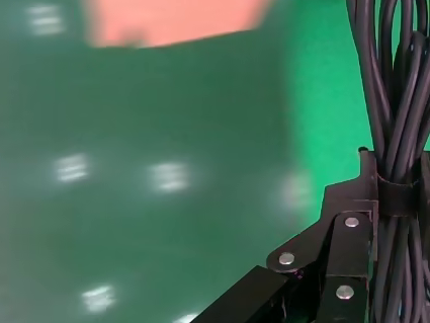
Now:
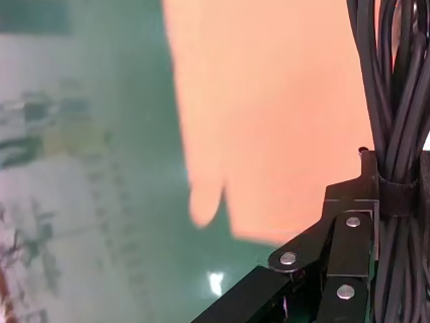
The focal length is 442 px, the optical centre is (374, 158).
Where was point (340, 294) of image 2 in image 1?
on the gripper
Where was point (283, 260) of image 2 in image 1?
on the gripper
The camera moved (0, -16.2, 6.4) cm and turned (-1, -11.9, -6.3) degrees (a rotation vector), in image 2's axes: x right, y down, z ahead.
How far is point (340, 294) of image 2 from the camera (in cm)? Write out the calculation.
In image 1: it moves with the camera, so can't triangulate
Estimated depth ≈ 9.5 cm
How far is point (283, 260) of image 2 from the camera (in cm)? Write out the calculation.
In image 1: it moves with the camera, so can't triangulate
Estimated depth ≈ 10.8 cm
